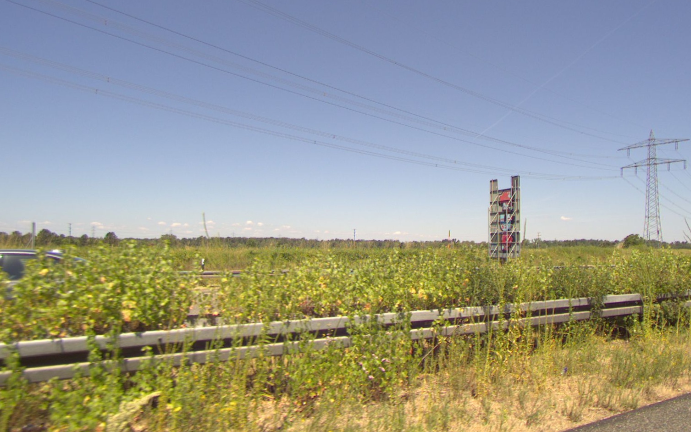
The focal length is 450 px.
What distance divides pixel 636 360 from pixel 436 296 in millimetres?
2145

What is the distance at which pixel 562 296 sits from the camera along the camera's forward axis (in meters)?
5.97

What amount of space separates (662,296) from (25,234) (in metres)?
25.8

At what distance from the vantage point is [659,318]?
22.1 feet

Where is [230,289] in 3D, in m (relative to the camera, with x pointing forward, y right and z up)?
(4.14, -1.05, -0.65)

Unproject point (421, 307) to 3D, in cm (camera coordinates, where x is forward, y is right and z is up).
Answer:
(517, 88, -101)

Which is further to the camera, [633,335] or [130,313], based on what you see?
[633,335]

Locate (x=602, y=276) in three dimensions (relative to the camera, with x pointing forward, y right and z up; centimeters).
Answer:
(627, 364, -83)

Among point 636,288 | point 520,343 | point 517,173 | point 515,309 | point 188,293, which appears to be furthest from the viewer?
point 517,173

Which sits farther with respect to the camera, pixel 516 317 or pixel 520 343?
pixel 516 317

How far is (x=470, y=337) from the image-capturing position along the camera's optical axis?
473cm

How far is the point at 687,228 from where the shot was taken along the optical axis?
9.34 metres

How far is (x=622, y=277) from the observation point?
695 cm

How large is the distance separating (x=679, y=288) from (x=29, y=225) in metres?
22.3

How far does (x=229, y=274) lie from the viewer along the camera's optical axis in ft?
13.8

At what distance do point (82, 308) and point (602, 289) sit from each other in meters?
6.96

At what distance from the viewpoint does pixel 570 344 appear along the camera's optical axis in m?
5.50

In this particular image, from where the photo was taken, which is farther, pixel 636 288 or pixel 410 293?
pixel 636 288

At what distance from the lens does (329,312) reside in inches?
174

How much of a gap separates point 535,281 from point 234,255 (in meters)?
22.7

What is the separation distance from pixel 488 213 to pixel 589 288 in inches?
1238

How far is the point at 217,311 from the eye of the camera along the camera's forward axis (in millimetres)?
4407

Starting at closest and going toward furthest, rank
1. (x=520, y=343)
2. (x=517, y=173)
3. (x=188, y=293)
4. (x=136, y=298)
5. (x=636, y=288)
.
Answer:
(x=136, y=298)
(x=188, y=293)
(x=520, y=343)
(x=636, y=288)
(x=517, y=173)
